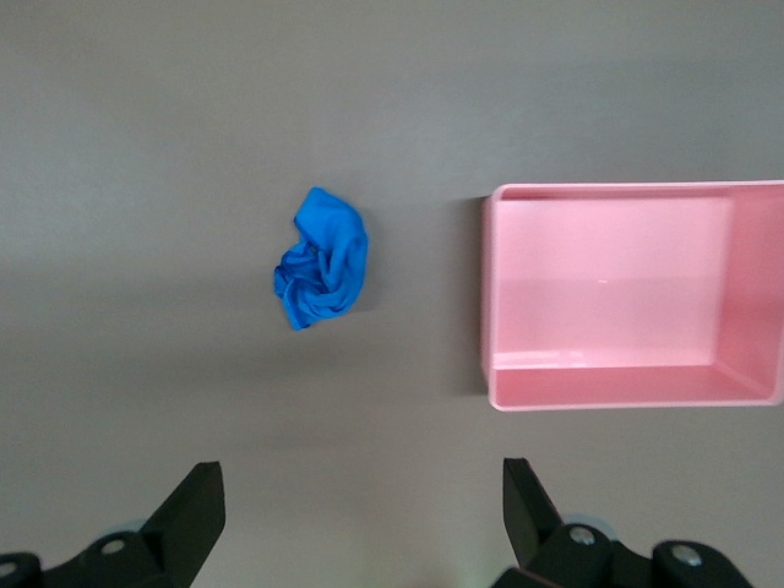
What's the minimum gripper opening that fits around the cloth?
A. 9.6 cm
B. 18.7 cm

A. 9.6 cm

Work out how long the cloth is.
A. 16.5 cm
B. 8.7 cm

A. 16.5 cm

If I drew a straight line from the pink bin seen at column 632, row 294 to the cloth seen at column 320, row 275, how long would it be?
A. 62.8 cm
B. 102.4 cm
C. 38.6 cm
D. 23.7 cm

C. 38.6 cm

